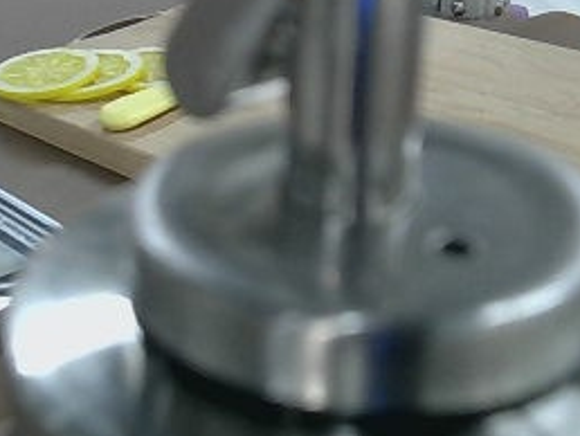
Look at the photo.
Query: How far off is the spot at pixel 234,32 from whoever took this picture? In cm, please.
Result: 14.1cm, roughly.
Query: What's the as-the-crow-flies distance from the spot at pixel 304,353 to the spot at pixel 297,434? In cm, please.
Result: Roughly 1.3cm.
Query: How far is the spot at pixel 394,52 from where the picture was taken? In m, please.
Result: 0.140m, roughly.
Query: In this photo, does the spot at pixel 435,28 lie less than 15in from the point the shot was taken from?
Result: No
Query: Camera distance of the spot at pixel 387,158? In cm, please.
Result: Around 14.7cm.
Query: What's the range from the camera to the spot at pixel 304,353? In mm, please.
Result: Close to 133mm.
